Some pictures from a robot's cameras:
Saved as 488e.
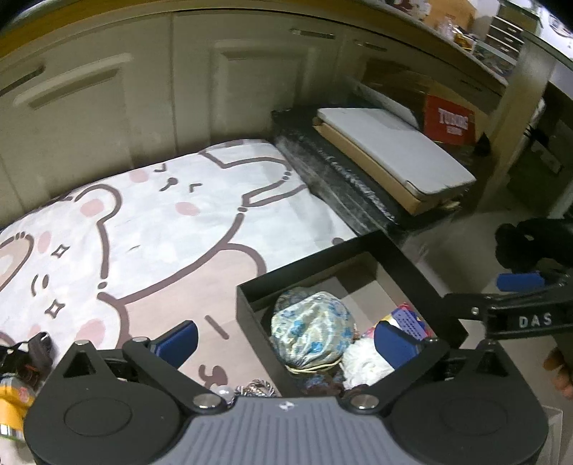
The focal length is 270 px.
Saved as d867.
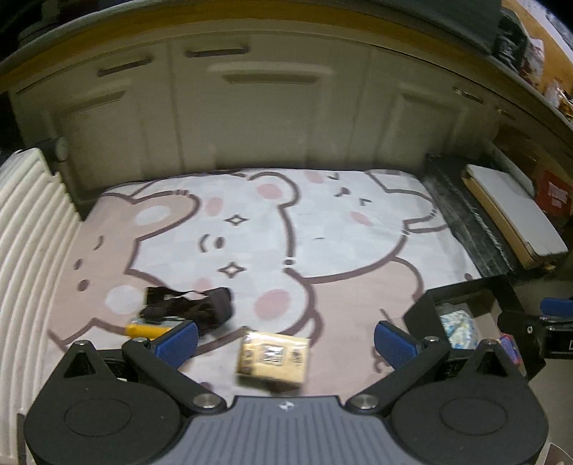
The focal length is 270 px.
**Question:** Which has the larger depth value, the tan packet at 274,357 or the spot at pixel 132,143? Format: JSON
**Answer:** {"estimate": "spot at pixel 132,143"}

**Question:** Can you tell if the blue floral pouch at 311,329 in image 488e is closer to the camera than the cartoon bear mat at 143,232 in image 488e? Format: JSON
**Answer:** {"estimate": true}

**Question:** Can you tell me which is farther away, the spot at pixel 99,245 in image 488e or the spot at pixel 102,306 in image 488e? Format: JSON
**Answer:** {"estimate": "spot at pixel 99,245 in image 488e"}

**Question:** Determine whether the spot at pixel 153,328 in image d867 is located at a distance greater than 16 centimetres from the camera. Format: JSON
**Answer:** {"estimate": true}

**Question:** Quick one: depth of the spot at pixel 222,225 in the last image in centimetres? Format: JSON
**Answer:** {"estimate_cm": 39.4}

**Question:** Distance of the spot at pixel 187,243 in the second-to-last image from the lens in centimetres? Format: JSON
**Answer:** {"estimate_cm": 34.7}

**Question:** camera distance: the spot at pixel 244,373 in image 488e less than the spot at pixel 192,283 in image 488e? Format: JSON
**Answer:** {"estimate": true}

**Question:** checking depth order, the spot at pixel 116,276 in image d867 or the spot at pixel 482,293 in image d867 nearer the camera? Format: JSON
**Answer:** {"estimate": "spot at pixel 116,276 in image d867"}

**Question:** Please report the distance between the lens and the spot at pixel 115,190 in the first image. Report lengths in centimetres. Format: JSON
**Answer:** {"estimate_cm": 36.5}

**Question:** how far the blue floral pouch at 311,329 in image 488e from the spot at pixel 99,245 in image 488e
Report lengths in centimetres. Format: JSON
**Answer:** {"estimate_cm": 30.5}

